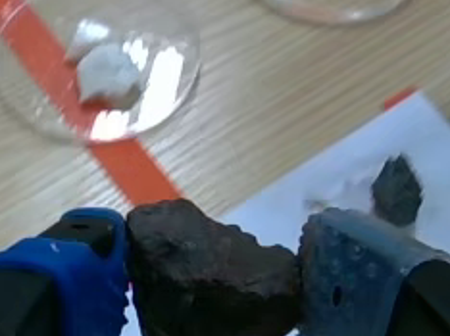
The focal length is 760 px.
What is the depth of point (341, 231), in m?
0.120
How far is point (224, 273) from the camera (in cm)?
13.0
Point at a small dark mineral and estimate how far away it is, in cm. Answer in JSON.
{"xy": [218, 296], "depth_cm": 12.9}
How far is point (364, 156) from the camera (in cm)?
31.2
